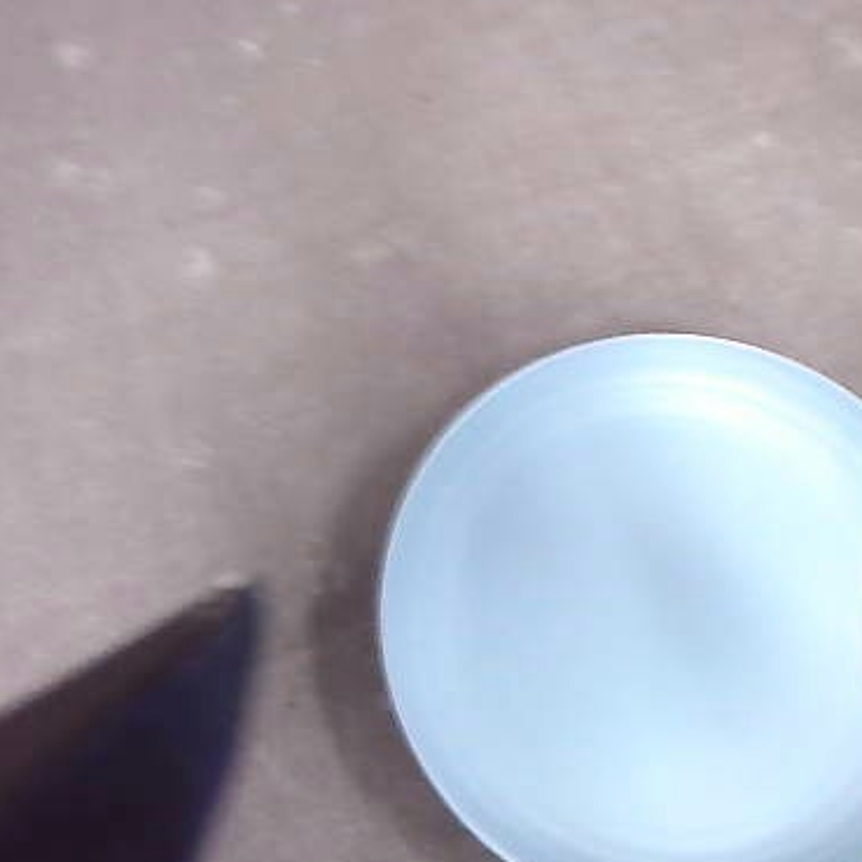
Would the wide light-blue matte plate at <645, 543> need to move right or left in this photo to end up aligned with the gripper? Left
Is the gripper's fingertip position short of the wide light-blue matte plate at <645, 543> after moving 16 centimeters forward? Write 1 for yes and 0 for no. 1
